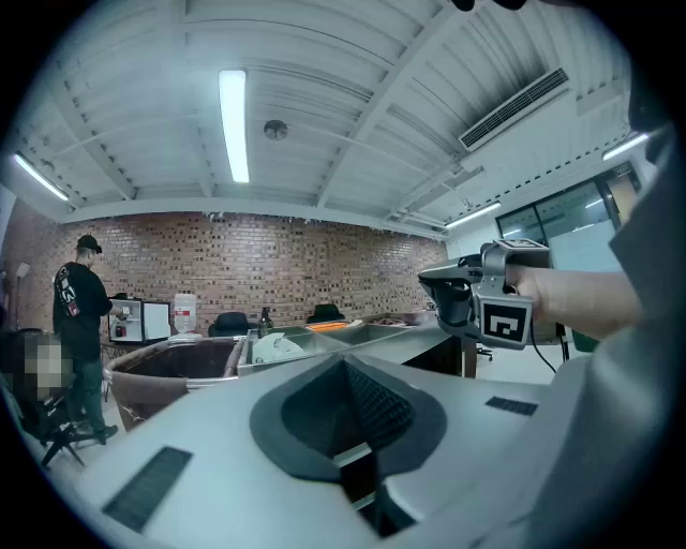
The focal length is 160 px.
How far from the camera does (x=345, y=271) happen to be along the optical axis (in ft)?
10.403

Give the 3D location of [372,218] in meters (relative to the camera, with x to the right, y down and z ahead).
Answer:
(0.597, -1.265, 3.622)

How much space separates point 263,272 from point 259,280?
13.7 cm

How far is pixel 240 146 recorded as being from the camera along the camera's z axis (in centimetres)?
130.0

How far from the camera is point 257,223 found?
8.746 feet

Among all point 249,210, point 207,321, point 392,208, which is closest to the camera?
point 207,321

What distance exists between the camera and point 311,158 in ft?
7.279

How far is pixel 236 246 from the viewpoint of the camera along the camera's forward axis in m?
2.459

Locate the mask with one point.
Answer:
(282, 345)

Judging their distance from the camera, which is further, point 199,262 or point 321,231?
point 321,231

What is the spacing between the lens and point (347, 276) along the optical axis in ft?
10.406

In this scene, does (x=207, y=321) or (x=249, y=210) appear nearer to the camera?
(x=207, y=321)

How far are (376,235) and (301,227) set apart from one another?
169.9cm

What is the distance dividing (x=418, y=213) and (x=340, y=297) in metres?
2.686

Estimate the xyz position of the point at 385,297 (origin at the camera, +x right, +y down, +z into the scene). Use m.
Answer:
(0.842, 0.534, 3.460)

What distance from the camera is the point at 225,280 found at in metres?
2.296

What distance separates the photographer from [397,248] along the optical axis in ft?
12.703

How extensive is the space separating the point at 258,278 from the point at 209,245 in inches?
42.11
